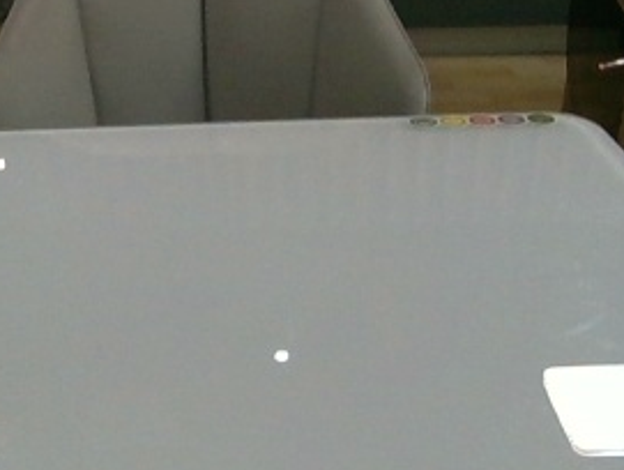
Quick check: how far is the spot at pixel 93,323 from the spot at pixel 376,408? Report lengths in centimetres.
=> around 19.6 centimeters
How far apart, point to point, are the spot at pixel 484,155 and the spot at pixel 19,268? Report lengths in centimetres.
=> around 41.8 centimeters
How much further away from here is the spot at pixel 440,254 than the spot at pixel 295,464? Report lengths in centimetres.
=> around 19.7 centimeters
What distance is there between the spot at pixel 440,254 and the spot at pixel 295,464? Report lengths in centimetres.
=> around 24.6 centimeters
